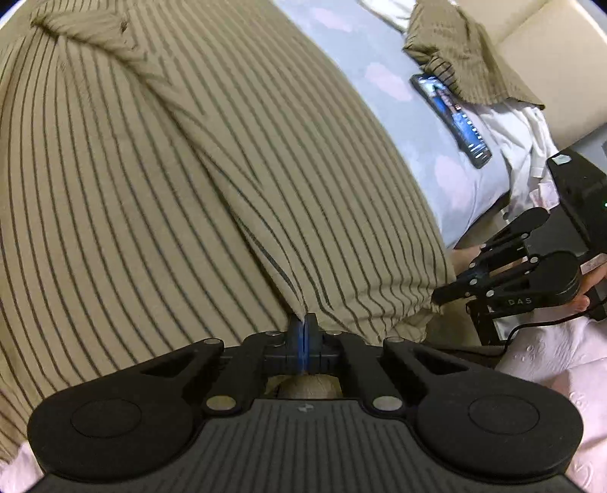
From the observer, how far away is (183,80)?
173 mm

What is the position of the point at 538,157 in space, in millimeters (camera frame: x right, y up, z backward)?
(439, 182, -380)

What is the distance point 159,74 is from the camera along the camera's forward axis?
164 mm

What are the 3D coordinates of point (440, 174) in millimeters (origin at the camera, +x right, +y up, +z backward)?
(145, 86, -278)

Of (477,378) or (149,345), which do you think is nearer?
(477,378)

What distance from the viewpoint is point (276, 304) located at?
158mm

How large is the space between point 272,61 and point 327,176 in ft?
0.431

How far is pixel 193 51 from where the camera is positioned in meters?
0.183

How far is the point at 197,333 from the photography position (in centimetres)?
13.6

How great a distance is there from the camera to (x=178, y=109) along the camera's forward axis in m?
0.163

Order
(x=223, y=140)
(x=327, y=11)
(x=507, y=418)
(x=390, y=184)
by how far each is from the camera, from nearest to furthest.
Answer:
(x=507, y=418), (x=223, y=140), (x=390, y=184), (x=327, y=11)

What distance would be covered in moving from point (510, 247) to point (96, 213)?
35.3cm

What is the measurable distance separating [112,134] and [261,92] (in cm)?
11.9

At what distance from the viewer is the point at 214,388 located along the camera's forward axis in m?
0.064

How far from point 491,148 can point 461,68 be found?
0.497 ft

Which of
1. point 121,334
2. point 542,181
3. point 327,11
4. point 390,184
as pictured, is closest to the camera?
point 121,334

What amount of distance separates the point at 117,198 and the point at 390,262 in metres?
0.191

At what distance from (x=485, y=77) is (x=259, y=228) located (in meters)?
0.506

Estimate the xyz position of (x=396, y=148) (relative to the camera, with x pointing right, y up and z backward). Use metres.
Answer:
(0.082, 0.098, -0.243)

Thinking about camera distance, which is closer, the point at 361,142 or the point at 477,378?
the point at 477,378

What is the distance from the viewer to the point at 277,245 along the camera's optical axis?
0.166 meters

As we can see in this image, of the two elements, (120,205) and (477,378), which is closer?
(477,378)

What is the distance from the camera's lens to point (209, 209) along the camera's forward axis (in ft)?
0.511
